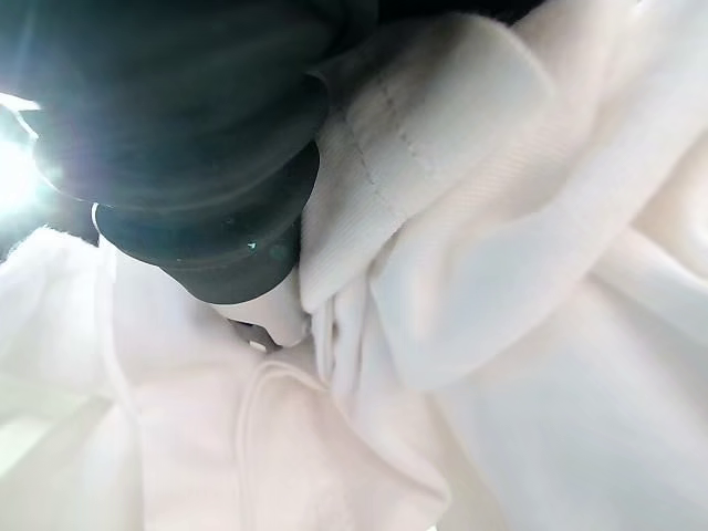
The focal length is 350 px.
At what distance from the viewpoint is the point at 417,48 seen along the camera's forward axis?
5.8 cm

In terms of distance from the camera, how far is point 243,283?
0.071 metres

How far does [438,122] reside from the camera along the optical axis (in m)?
0.057

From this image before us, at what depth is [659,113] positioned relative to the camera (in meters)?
0.061

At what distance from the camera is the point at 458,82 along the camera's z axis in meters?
0.057

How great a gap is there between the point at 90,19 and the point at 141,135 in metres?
0.014

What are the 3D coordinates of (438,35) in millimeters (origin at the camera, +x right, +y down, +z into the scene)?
(16, -40, 56)

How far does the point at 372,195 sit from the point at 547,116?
0.033 metres

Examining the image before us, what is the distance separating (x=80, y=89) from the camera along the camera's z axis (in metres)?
0.042

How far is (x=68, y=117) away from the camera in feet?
0.154

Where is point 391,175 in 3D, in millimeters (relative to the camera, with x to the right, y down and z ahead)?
(9, -18, 57)

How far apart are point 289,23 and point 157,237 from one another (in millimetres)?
37

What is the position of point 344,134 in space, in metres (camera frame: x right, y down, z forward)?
(0.001, -0.025, 0.059)

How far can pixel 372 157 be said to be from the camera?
0.058m

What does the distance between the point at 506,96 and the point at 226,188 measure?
0.153 ft

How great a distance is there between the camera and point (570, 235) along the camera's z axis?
60 mm
